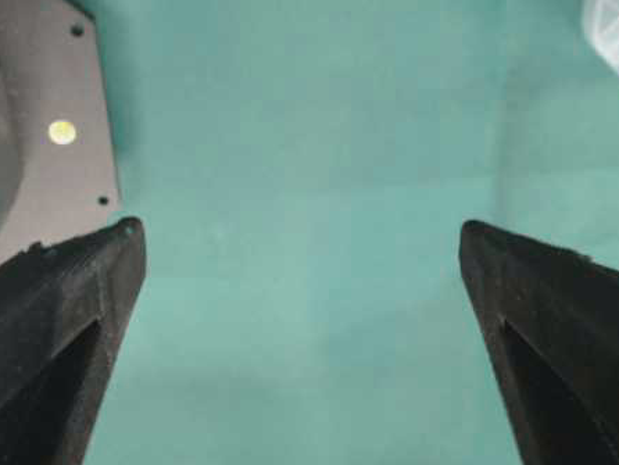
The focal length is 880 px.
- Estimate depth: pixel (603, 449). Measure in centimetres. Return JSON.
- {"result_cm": 12.7}
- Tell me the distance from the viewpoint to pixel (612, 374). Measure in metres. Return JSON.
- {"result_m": 0.096}
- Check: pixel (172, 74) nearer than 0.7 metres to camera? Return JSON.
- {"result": true}
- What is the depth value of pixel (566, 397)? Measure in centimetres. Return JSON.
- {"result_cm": 13.3}
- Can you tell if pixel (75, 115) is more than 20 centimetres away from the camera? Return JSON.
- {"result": true}
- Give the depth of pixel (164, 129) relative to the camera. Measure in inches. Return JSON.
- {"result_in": 15.8}
